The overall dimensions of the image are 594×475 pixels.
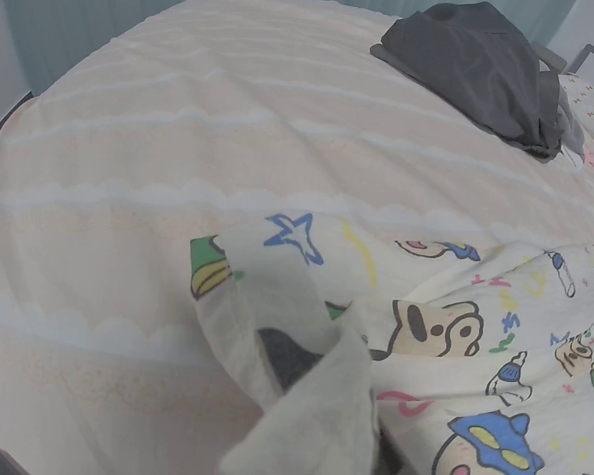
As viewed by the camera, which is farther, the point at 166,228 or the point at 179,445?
the point at 166,228

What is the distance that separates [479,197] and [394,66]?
0.257 m

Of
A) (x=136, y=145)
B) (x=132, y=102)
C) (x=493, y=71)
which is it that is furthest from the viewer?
(x=493, y=71)

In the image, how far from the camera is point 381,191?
0.139 meters

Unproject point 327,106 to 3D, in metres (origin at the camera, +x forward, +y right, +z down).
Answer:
(0.193, 0.023, -0.112)

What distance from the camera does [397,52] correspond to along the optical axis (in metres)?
0.276

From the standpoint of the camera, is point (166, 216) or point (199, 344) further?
point (166, 216)

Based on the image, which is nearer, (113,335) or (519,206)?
(113,335)

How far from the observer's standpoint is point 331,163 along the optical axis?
14.9 centimetres

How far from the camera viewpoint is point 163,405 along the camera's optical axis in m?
0.071

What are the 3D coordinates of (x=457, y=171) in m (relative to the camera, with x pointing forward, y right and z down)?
(0.166, 0.126, -0.056)

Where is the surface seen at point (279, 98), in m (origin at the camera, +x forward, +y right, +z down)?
(0.193, -0.017, -0.118)

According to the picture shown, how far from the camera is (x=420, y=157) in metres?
0.167

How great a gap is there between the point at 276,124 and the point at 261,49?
191 millimetres

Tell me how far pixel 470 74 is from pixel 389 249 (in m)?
0.282

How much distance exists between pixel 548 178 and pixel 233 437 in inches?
15.51

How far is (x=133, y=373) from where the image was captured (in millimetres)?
77

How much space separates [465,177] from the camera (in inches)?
6.43

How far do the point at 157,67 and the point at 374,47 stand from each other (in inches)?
11.67

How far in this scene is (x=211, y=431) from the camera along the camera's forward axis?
68mm

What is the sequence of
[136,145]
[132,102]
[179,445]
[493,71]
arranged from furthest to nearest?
[493,71] → [132,102] → [136,145] → [179,445]

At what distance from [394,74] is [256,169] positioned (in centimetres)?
26.9

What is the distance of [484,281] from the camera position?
0.102 m
